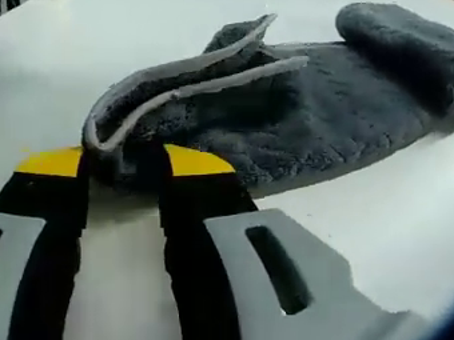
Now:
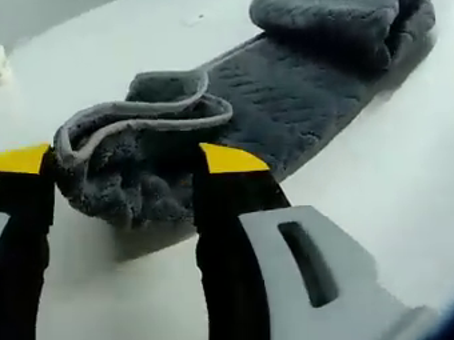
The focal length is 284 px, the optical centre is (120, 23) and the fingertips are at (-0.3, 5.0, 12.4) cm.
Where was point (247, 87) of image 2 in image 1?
[329, 77]
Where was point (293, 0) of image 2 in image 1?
[381, 21]
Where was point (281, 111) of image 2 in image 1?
[359, 107]
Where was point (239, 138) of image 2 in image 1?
[320, 115]
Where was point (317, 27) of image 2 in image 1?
[401, 48]
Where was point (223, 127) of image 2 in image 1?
[307, 100]
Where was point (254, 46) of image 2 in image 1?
[334, 47]
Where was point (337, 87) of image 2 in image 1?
[408, 107]
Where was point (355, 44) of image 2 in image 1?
[434, 75]
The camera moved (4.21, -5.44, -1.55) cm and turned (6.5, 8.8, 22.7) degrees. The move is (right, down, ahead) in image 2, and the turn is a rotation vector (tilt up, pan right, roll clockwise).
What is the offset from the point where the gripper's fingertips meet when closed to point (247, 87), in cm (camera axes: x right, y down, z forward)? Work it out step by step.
In image 1: (329, 77)
Lens distortion: too large to triangulate
Depth ≈ 22.5 cm
Right of the camera ≈ 11.1 cm
Down from the camera ≈ 5.6 cm
Offset = (right, down, depth) - fingertips = (11.1, 5.6, 22.5) - (-0.3, 5.0, 12.4) = (11.4, 0.6, 10.1) cm
Is that point where the fingertips would close? no
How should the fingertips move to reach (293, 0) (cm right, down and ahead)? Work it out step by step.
In image 1: (381, 21)
Lens distortion: too large to triangulate
Depth ≈ 25.3 cm
Right of the camera ≈ 17.9 cm
Down from the camera ≈ -2.3 cm
Offset = (right, down, depth) - fingertips = (17.9, -2.3, 25.3) - (-0.3, 5.0, 12.4) = (18.2, -7.3, 12.9) cm
Is that point where the fingertips would close? no
